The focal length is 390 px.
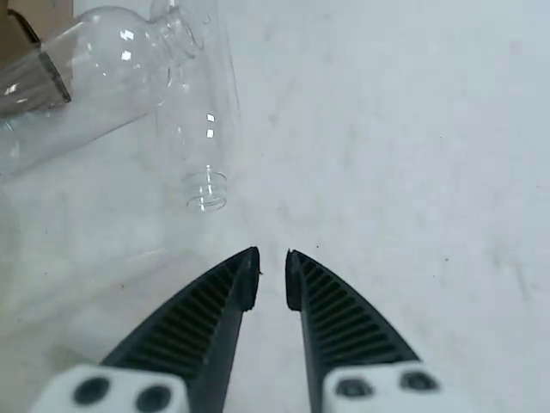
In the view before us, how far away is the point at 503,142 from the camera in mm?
239

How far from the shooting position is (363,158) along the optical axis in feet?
0.720

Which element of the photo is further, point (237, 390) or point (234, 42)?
point (234, 42)

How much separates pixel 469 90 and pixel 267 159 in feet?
0.475

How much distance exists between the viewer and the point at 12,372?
0.153m

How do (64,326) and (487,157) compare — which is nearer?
(64,326)

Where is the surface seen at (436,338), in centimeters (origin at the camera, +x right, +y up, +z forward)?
(7.2, -6.2, 18.3)

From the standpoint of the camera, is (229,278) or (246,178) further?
(246,178)

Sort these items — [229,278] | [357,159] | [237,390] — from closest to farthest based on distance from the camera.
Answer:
[229,278], [237,390], [357,159]

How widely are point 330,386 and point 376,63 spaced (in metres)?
0.225

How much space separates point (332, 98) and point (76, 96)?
0.140 meters

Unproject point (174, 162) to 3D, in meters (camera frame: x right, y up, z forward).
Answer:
(-0.056, 0.023, 0.202)

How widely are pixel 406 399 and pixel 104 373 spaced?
0.057 m

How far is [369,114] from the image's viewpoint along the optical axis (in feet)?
0.766

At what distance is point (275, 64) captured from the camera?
0.239 metres

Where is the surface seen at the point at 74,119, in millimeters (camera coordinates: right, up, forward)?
(-105, 44, 197)

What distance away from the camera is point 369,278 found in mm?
191

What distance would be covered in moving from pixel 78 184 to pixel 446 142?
0.204 m

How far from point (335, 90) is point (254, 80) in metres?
0.050

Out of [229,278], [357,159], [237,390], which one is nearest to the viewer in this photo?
[229,278]

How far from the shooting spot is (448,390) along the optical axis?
7.4 centimetres

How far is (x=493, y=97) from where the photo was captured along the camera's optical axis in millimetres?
253

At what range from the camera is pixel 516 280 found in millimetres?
201
